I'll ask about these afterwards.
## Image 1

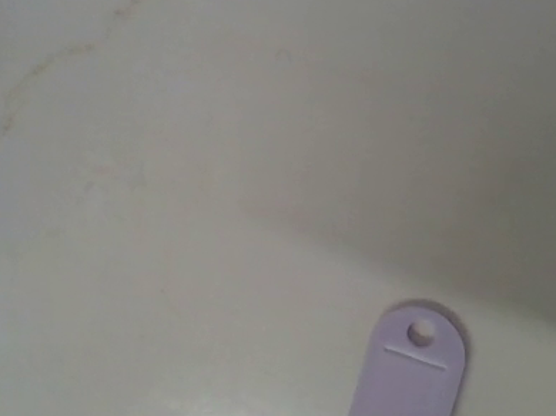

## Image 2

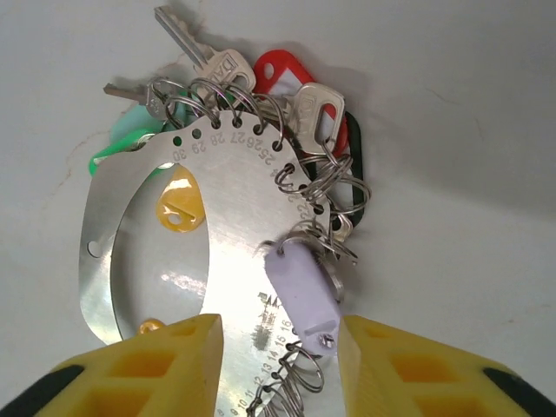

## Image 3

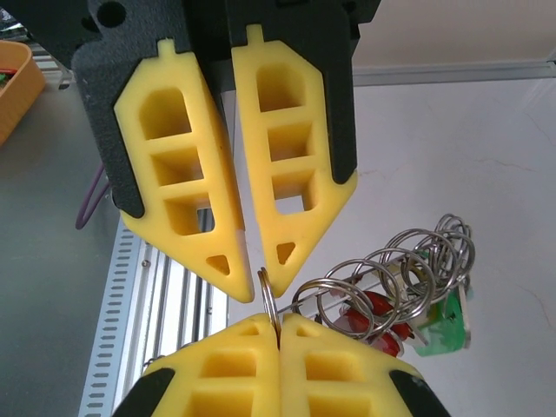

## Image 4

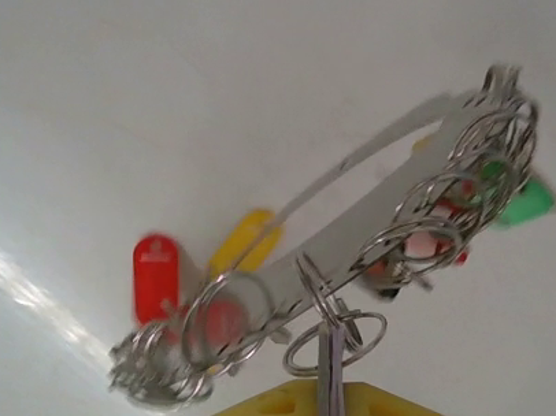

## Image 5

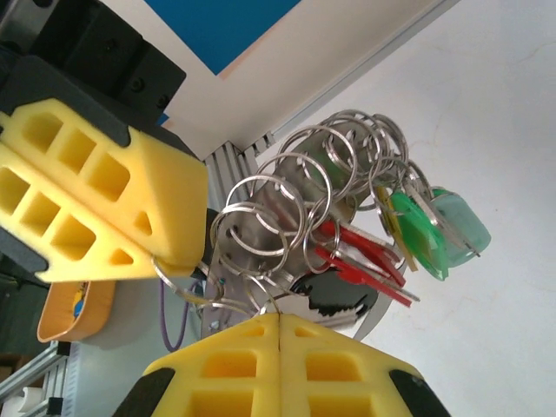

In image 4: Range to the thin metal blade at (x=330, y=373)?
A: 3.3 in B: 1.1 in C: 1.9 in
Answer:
A
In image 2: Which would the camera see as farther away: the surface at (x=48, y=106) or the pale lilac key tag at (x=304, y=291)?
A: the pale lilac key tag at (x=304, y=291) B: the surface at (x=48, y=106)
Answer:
B
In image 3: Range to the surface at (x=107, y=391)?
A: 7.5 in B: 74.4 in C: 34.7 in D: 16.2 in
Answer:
D
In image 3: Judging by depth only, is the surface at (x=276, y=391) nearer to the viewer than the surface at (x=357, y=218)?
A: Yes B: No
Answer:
A
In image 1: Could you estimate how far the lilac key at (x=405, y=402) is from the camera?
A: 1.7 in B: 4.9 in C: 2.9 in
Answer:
B
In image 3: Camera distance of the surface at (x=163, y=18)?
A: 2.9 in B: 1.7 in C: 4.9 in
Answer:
A
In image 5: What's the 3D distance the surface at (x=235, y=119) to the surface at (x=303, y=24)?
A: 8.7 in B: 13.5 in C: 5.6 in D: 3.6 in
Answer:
A
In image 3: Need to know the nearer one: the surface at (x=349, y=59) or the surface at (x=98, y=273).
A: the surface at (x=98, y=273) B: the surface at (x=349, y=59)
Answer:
B
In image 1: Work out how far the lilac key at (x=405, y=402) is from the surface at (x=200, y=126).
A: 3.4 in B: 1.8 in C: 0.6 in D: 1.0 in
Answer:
A
